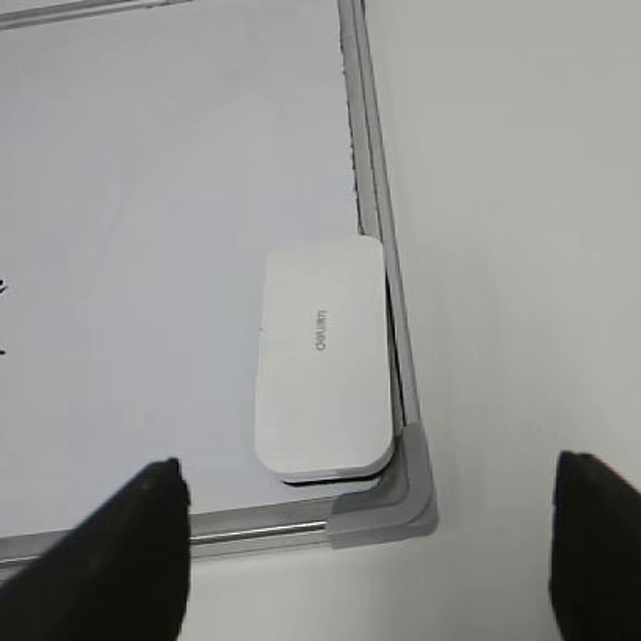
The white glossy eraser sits 25.0 centimetres from the gripper's fingertips.
